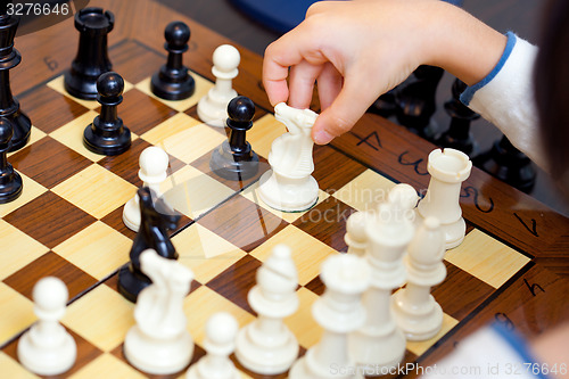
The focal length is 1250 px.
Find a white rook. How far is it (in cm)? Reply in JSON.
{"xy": [446, 192], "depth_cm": 65.5}
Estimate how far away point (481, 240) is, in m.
0.667
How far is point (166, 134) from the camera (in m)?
0.715
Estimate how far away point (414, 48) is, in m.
0.669
